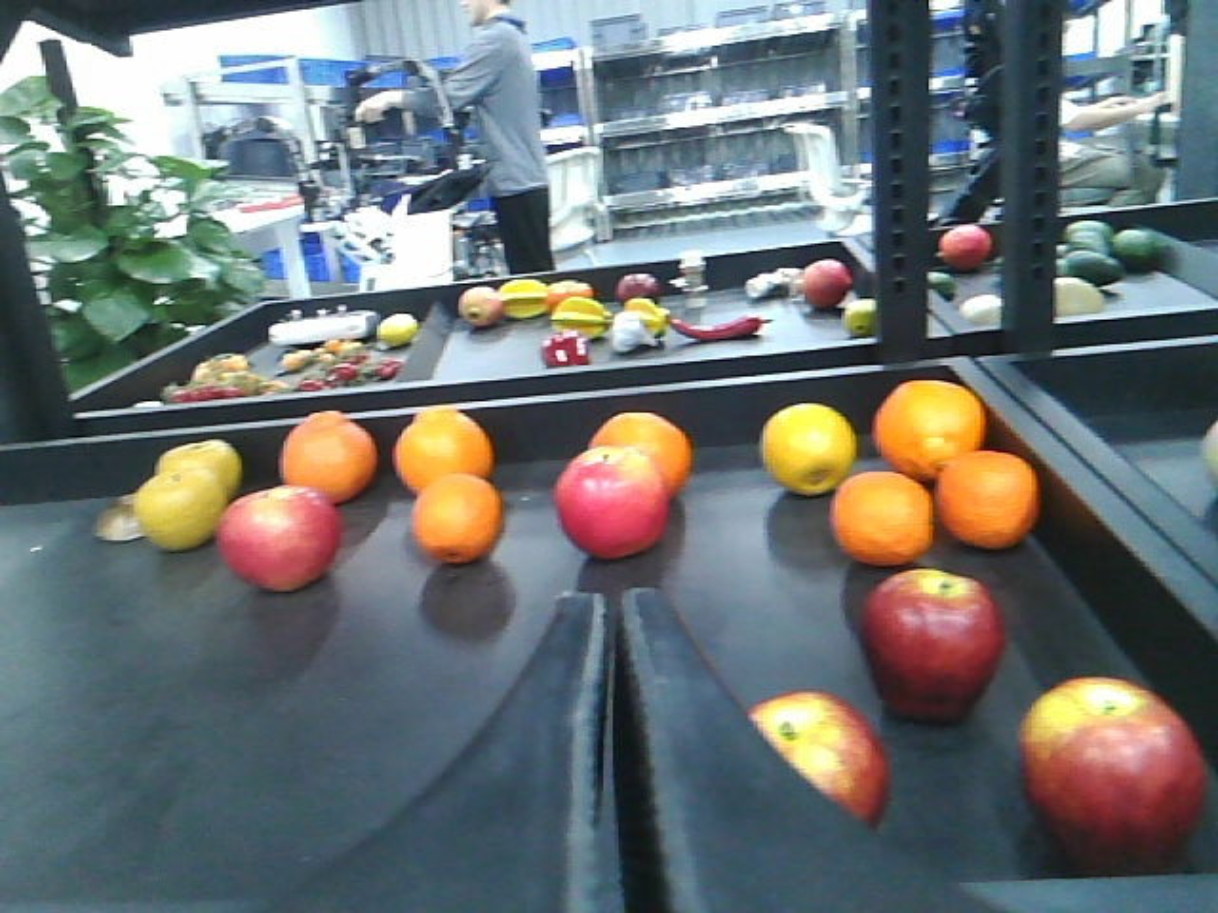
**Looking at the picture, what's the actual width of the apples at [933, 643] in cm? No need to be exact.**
roughly 7 centimetres

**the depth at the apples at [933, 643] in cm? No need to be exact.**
The apples at [933, 643] sits about 52 centimetres away.

